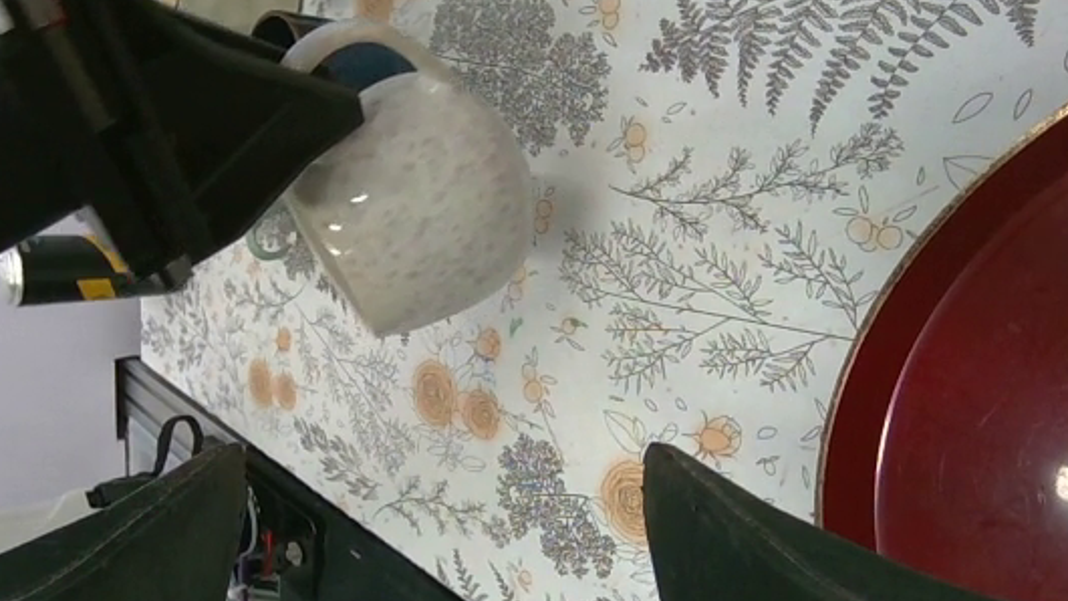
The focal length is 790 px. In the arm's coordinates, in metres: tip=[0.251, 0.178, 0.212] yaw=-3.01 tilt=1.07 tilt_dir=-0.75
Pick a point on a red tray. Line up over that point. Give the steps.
Red tray: pixel (958, 460)
Going straight down, the gripper lands at: (844, 372)
Offset right in the picture ≈ 0.030 m
Offset up in the picture ≈ -0.028 m
Picture right, in the arm's axes = (cos(yaw), sin(yaw)) = (cos(-3.01), sin(-3.01)) = (-0.991, -0.131)
Picture up, in the arm's axes = (-sin(yaw), cos(yaw)) = (0.131, -0.991)
Move = offset right × picture right + offset up × picture up = 0.030 × (-0.991, -0.131) + (-0.028) × (0.131, -0.991) = (-0.033, 0.024) m
Goal = tip + move = (0.251, 0.178) + (-0.033, 0.024) = (0.218, 0.202) m
Distance to move = √((-0.033)² + 0.024²) = 0.041 m
Already lined up (within 0.02 m)? 0.041 ≥ 0.02, so no
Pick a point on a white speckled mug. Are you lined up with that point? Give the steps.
White speckled mug: pixel (412, 212)
Going straight down, the gripper lands at: (844, 372)
Offset right in the picture ≈ -0.113 m
Offset up in the picture ≈ 0.052 m
Picture right, in the arm's axes = (cos(yaw), sin(yaw)) = (cos(-3.01), sin(-3.01)) = (-0.991, -0.131)
Picture up, in the arm's axes = (-sin(yaw), cos(yaw)) = (0.131, -0.991)
Move = offset right × picture right + offset up × picture up = -0.113 × (-0.991, -0.131) + 0.052 × (0.131, -0.991) = (0.119, -0.037) m
Goal = tip + move = (0.251, 0.178) + (0.119, -0.037) = (0.370, 0.141) m
Distance to move = √(0.119² + (-0.037)²) = 0.125 m
Lined up (within 0.02 m)? 0.125 ≥ 0.02, so no
